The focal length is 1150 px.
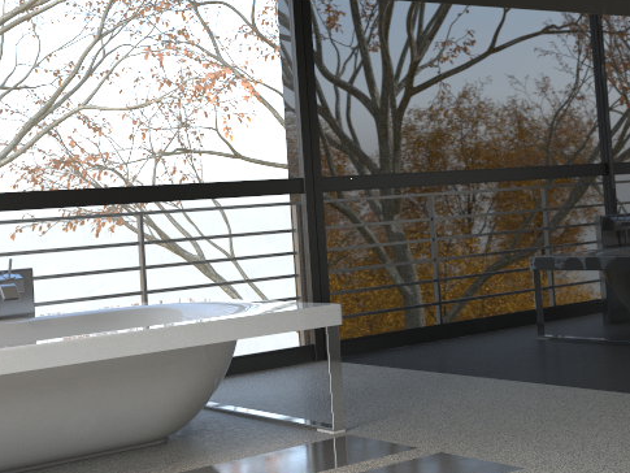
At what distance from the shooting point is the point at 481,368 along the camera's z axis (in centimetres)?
574

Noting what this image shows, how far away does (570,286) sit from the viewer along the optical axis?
519cm

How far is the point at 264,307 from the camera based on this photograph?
477cm

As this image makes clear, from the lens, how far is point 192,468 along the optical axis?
423 cm

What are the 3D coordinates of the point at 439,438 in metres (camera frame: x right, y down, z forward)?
(0.47, 0.75, 4.36)

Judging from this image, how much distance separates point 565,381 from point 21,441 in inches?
94.3

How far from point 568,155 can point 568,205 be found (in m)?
0.23

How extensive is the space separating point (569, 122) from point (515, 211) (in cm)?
55

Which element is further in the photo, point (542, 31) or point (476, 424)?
point (542, 31)

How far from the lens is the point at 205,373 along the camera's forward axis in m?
4.63

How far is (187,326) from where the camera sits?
14.0 ft

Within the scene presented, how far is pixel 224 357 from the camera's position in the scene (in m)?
4.69

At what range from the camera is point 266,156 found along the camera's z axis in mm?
8916

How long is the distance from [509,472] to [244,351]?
4896 millimetres

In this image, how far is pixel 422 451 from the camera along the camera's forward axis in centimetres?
416

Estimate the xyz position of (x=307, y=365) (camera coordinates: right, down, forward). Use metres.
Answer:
(-0.04, 0.74, 6.72)

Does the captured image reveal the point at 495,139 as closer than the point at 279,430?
No

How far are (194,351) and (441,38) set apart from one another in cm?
222

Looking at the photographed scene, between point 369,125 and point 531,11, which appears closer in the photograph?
point 531,11

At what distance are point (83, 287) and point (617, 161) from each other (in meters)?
4.01

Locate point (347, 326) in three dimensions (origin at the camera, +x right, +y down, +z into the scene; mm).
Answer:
(190, 514, 6677)

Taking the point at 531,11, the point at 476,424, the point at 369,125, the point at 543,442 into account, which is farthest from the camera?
the point at 369,125

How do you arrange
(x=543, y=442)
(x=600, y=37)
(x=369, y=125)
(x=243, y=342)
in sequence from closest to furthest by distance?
(x=543, y=442) < (x=600, y=37) < (x=369, y=125) < (x=243, y=342)
